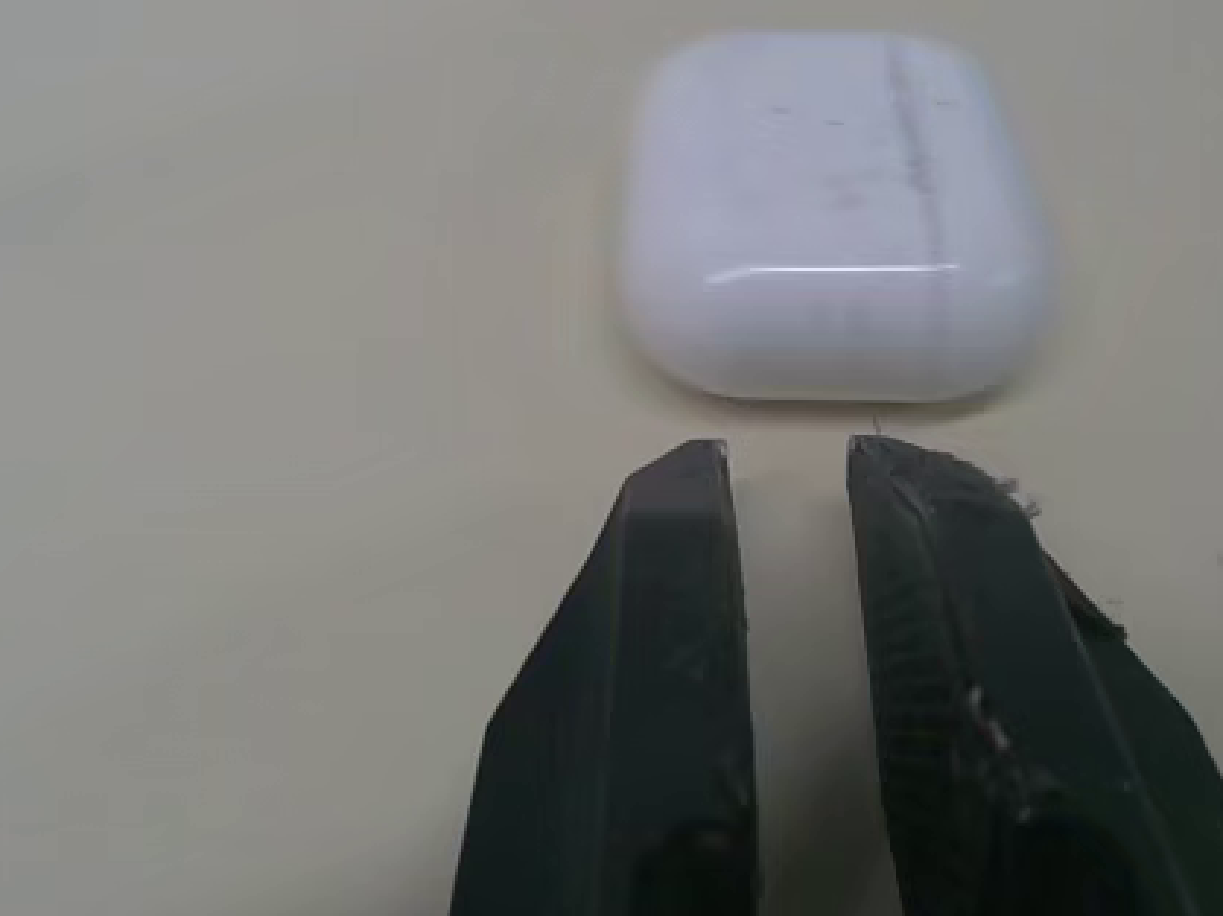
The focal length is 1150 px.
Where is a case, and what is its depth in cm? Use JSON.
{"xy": [836, 211], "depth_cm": 10.8}
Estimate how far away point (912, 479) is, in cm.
8.5
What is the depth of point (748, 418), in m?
0.116
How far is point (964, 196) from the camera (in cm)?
11.1
